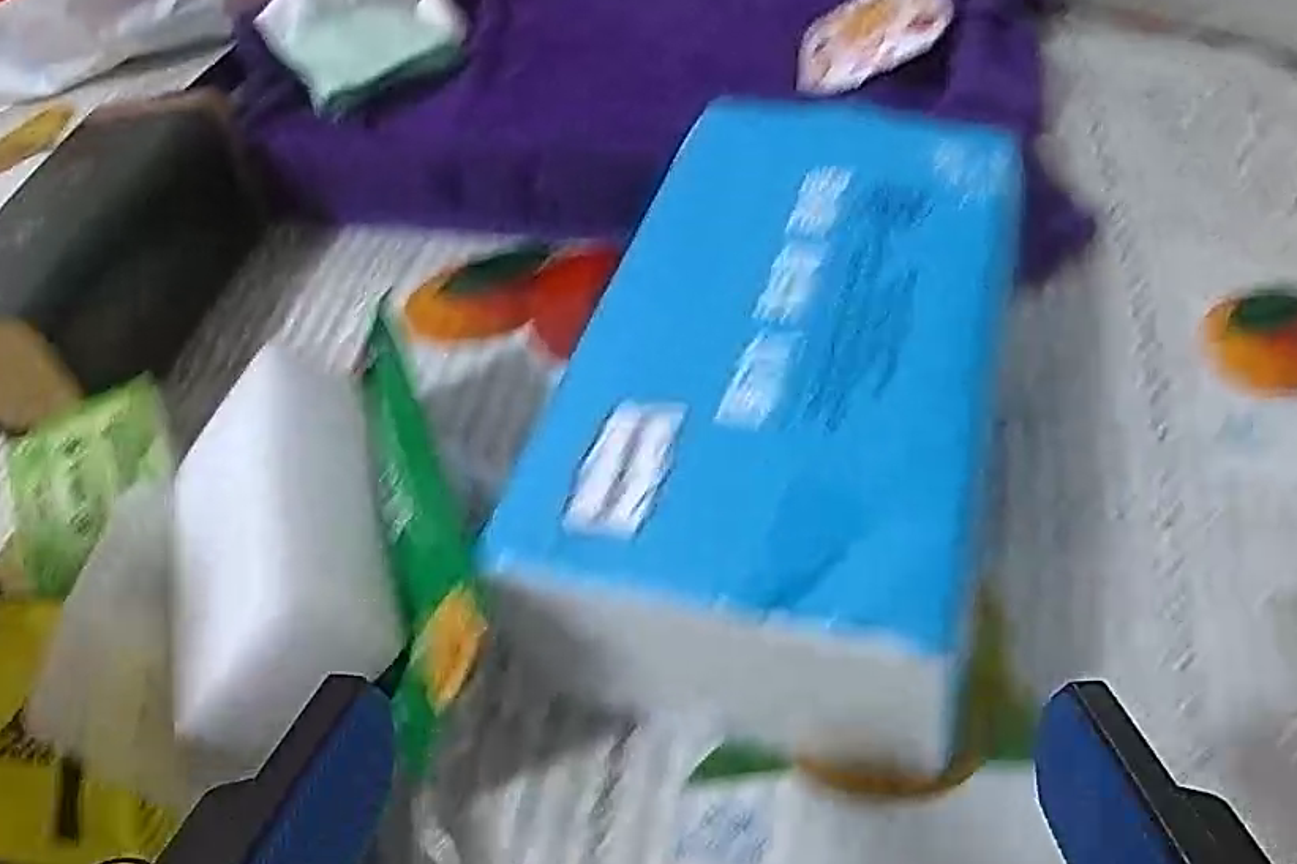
[request] Suppose the white sponge block at [278, 559] stays put and the blue tissue pack at [776, 386] gets nudged toward it. Seen from the camera, does the blue tissue pack at [776, 386] slide left or right?
[reply] left
[request] Viewed in portrait after an anticlockwise quarter-turn, does the white sponge block at [278, 559] lie toward the top or bottom?
[reply] bottom
[request] Reading the image from its top edge downward, does the white sponge block at [278, 559] come after the blue tissue pack at [776, 386]?
[reply] yes
